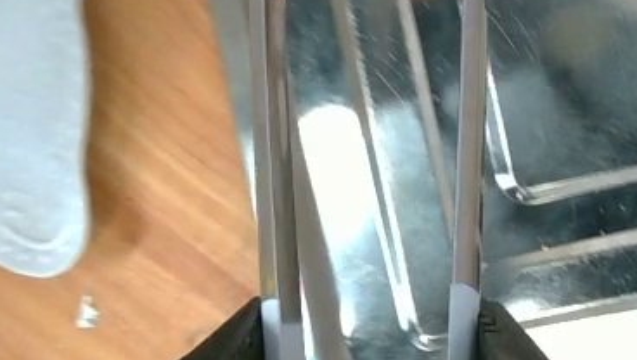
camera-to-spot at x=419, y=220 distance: 26.2 cm
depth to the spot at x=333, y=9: 27.0 cm
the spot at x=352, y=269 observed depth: 26.7 cm
